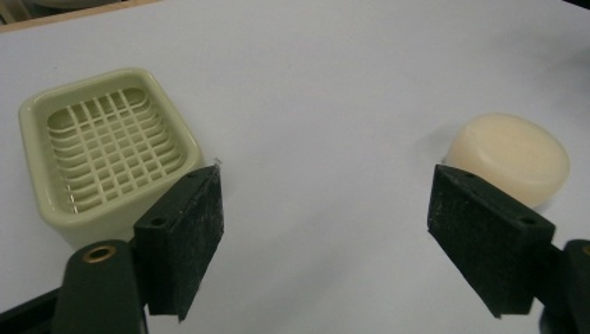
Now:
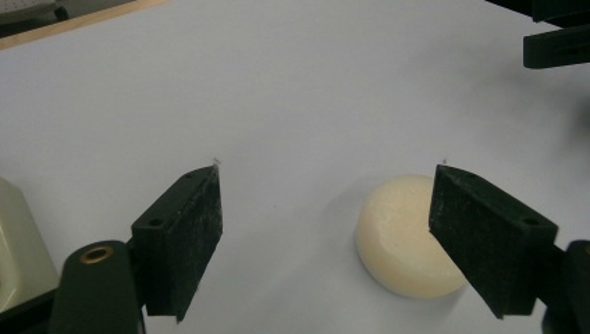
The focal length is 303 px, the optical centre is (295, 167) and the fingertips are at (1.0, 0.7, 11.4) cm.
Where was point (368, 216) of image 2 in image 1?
[463, 140]
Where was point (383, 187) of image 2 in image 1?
[476, 119]
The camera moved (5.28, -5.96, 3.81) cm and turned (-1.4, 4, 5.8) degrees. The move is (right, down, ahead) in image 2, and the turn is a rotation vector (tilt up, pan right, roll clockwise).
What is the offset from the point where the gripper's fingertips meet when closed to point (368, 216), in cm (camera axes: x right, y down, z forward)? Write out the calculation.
Same point in image 1: (463, 140)
Lens distortion: small
With the camera's turn undone = (463, 140) rotated by (1.4, -4, -5.8) degrees = (433, 118)
Disparity in y = 118 - 216 = -98 px
Pixels from centre = 118 - 167 = -49 px
Depth = (focal length * move down - pixels from centre * move ahead) / disparity = (303 * (-5.96) - (-49) * 3.81) / (-98) = (-1805.88 - (-186.69)) / (-98) = -1619.19 / (-98) = 16.5 cm
Right of the camera = (x - centre x) * depth / focal length = (368 - 295) * 16.5 / 303 = 4.0 cm
Down from the camera = (y - centre y) * depth / focal length = (216 - 167) * 16.5 / 303 = 2.7 cm
Offset = (right, down, depth) - fingertips = (4.0, 2.7, 16.5) - (1.0, 0.7, 11.4) = (3.0, 2.0, 5.1) cm
Is that point where the fingertips would close? no
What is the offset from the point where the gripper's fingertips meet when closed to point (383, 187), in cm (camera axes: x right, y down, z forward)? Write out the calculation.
Same point in image 1: (476, 119)
Lens distortion: small
With the camera's turn undone = (476, 119) rotated by (1.4, -4, -5.8) degrees = (443, 97)
Disparity in y = 97 - 187 = -90 px
Pixels from centre = 97 - 167 = -70 px
Depth = (focal length * move down - pixels from centre * move ahead) / disparity = (303 * (-5.96) - (-70) * 3.81) / (-90) = (-1805.88 - (-266.7)) / (-90) = -1539.18 / (-90) = 17.1 cm
Right of the camera = (x - centre x) * depth / focal length = (383 - 295) * 17.1 / 303 = 5.0 cm
Down from the camera = (y - centre y) * depth / focal length = (187 - 167) * 17.1 / 303 = 1.1 cm
Offset = (right, down, depth) - fingertips = (5.0, 1.1, 17.1) - (1.0, 0.7, 11.4) = (4.0, 0.4, 5.7) cm
Is that point where the fingertips would close? no
